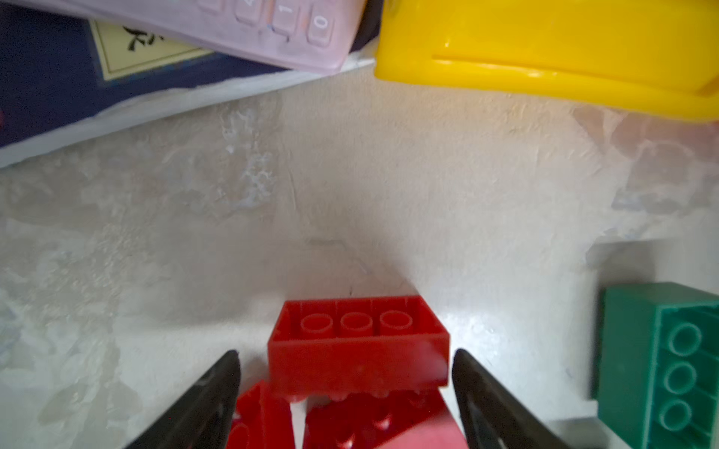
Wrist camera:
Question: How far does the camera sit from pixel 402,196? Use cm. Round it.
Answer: 11 centimetres

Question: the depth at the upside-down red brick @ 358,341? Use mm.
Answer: 87 millimetres

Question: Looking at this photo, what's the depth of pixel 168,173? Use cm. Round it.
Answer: 11 centimetres

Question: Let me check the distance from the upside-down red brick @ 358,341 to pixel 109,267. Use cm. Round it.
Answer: 11 centimetres

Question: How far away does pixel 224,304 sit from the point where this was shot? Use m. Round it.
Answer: 0.12 metres

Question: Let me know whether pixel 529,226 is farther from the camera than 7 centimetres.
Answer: yes

